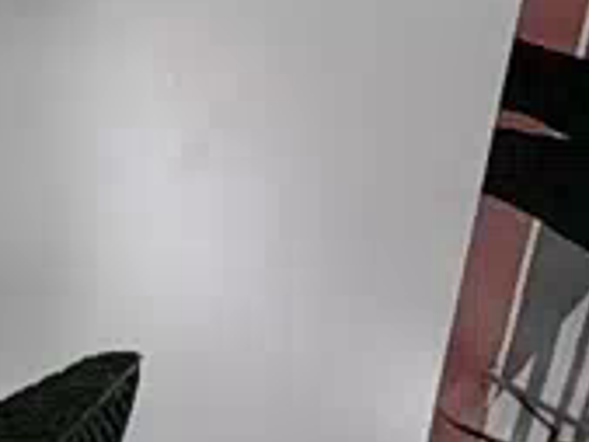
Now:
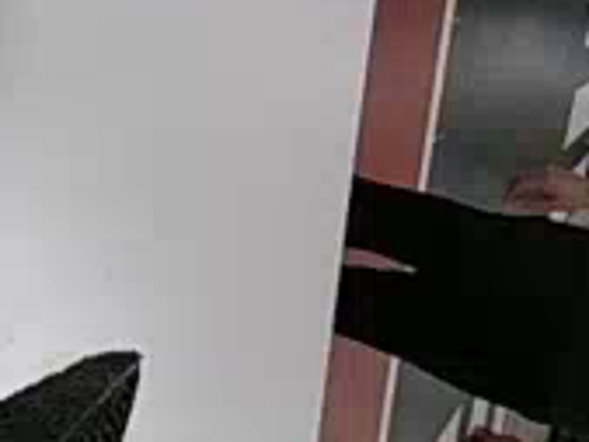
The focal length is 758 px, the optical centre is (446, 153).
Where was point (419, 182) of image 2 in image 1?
[578, 49]
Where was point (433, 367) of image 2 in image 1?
[574, 236]
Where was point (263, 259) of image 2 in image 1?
[433, 56]
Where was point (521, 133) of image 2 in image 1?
out of view
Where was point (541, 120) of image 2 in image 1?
out of view
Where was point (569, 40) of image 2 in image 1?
out of view
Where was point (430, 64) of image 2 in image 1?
out of view
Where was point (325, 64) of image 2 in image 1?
out of view
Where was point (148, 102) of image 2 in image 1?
out of view
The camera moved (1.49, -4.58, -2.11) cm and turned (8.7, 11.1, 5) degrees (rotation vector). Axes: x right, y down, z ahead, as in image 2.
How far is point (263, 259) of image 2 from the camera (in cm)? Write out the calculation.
Match in image 1: (433, 56)
Lens distortion: small
Corrected for the turn = (433, 56) rotated by (-8.7, -11.1, -5) degrees = (281, 179)
Disparity in y = 179 − 259 = -80 px
Pixels from centre = 179 − 153 = 26 px
Depth = (focal length × move down − pixels from centre × move ahead) / disparity = (758 × (-4.58) − 26 × (-2.11)) / (-80) = (-3471.64 − (-54.86)) / (-80) = -3416.78 / (-80) = 42.7 cm
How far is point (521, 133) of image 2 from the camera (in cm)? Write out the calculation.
Match in image 1: out of view, so can't triangulate
Estimated depth ≈ 451.1 cm
